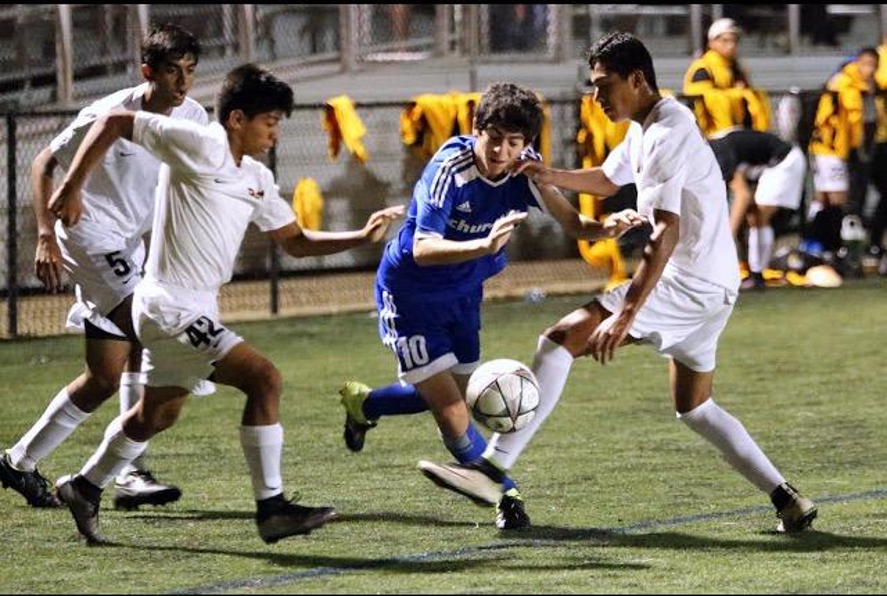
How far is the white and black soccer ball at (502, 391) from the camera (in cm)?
1583.6
